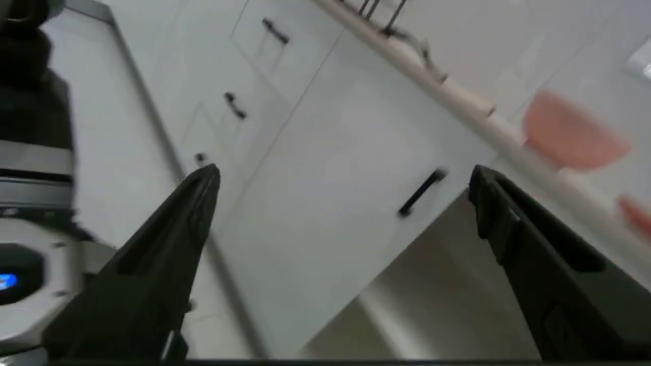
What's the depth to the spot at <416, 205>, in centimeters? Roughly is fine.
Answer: About 53 centimeters from the camera.
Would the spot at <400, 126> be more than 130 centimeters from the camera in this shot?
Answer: no
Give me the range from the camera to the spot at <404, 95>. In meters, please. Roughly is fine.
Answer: The spot at <404, 95> sits about 0.56 meters away.
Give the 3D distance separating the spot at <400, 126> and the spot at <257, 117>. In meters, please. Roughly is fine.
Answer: About 0.43 meters, straight-line.
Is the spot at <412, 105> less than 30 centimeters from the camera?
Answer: no
